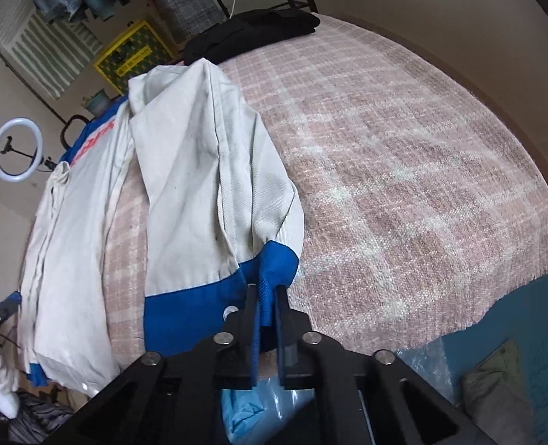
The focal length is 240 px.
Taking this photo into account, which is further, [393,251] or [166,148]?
[166,148]

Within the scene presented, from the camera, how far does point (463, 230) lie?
0.355 ft

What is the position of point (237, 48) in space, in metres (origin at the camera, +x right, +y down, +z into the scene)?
(-0.057, -0.283, 0.303)

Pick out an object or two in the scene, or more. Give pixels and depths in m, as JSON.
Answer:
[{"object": "blue cuff", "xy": [203, 302], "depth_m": 0.131}]

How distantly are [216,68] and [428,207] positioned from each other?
235mm

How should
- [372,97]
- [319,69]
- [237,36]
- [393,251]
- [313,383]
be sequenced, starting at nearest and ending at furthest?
[313,383], [393,251], [372,97], [319,69], [237,36]

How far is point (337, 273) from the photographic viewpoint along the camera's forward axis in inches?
4.91

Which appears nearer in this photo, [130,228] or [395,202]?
[395,202]

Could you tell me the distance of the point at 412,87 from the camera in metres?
0.172

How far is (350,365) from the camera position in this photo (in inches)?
2.40

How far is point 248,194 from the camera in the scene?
5.73 inches

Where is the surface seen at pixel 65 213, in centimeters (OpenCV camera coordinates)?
(-37.5, -2.2, 30.1)

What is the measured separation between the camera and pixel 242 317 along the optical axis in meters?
0.086

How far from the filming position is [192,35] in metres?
0.605

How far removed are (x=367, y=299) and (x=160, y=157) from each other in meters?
0.201

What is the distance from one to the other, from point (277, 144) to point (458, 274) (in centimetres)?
15.8

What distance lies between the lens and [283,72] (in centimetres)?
24.6

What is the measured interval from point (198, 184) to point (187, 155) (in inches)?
1.62
